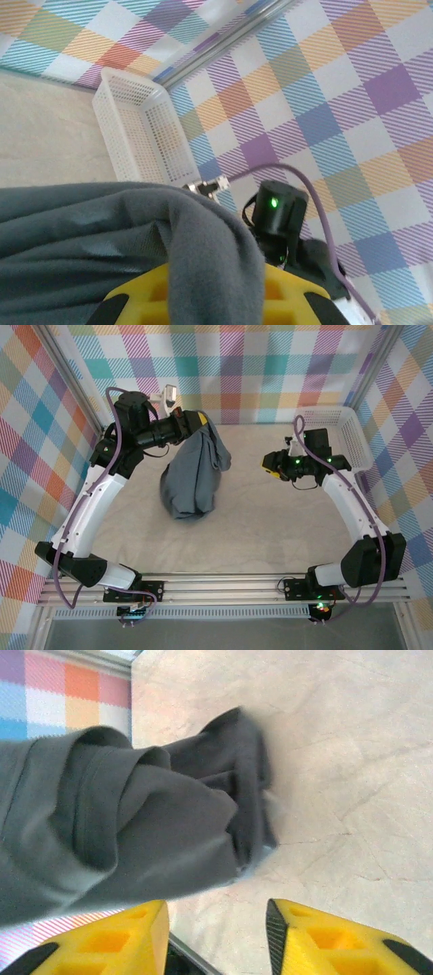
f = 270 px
Along the camera's viewing axis, the spot at pixel column 284, row 660 is 0.352 m out.
The depth of the spot at pixel column 399, row 850 is 0.254 m.
The spot at pixel column 258, row 701 appears at a camera distance of 0.389 m.
Measured in 3D, the distance from the spot at pixel column 75, row 681 to the spot at pixel column 258, row 701 is 0.595 m.
